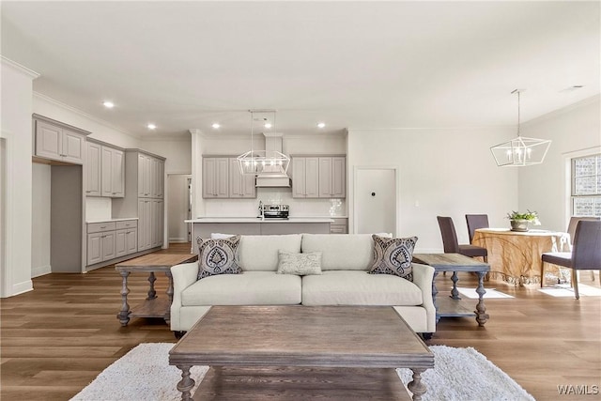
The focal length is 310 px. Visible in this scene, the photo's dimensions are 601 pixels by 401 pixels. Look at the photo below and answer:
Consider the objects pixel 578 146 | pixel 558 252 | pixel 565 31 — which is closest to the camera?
pixel 565 31

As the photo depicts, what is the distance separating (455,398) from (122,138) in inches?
314

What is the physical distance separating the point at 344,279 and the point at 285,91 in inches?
125

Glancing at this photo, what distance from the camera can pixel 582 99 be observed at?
5.12 metres

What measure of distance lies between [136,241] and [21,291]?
9.01 ft

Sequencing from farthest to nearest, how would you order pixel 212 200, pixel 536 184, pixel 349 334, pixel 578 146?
pixel 212 200, pixel 536 184, pixel 578 146, pixel 349 334

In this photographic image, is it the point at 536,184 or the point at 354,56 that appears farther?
the point at 536,184

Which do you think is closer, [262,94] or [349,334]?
[349,334]

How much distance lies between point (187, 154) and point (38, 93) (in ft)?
11.3

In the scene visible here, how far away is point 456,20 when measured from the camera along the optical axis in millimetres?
2891

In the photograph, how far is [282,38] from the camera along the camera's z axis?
3.21 meters

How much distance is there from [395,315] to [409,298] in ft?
2.21

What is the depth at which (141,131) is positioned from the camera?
7.31m

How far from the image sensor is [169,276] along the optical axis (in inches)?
115

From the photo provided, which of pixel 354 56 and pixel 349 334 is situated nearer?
pixel 349 334

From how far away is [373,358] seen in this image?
1.50 metres

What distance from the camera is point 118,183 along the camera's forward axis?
655 centimetres

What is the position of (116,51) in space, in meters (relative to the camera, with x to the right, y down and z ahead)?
(-2.10, -1.71, 3.49)

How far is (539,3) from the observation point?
2654 mm

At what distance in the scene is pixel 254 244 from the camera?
331 cm

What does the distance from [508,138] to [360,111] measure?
12.6ft

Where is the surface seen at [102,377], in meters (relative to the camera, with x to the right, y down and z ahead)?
(-1.34, 1.20, 2.06)

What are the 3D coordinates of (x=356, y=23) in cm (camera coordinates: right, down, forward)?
(54, -170, 294)
